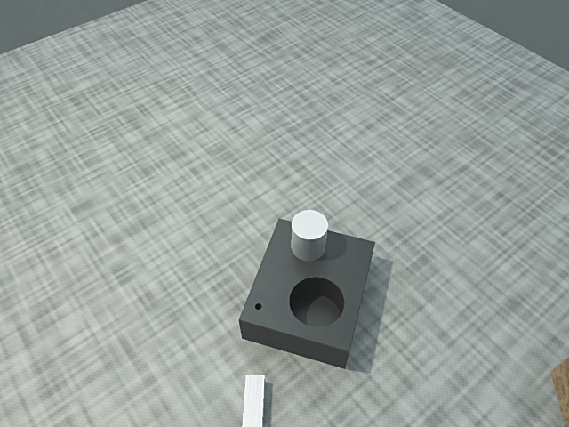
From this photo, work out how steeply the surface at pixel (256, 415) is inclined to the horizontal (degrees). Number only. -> 0
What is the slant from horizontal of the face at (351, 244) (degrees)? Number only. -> 0
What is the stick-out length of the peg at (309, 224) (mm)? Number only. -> 29
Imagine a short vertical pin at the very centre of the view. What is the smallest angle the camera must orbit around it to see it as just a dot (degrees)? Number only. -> 37
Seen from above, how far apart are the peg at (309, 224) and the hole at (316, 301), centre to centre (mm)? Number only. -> 48
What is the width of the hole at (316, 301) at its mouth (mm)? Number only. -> 40
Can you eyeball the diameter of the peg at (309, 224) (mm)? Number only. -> 27
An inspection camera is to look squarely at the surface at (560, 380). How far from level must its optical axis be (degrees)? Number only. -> 0
